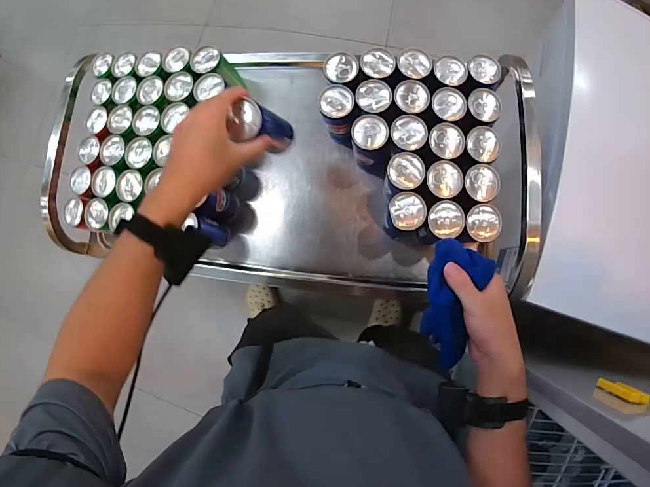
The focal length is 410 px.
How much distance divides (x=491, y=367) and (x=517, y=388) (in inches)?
1.59

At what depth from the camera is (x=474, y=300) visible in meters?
0.424

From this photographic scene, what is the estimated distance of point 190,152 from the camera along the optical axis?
1.266 feet

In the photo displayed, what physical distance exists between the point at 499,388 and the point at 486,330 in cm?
6.9

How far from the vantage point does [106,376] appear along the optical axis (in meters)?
0.337

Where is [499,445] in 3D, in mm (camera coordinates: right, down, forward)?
(196, 225, 379)

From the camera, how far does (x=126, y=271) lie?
351 millimetres

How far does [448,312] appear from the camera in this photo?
0.427 metres

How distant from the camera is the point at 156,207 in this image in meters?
0.379

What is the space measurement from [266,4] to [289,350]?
5.040 ft

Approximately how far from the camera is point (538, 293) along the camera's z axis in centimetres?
55.5

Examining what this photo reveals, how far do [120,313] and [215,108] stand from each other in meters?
0.229

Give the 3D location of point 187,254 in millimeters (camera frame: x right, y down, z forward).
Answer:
(-153, 14, 434)

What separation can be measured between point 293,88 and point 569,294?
2.020ft

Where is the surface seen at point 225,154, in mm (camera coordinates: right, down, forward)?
(-104, -93, 410)

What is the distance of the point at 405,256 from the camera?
0.699m

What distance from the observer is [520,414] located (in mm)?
391
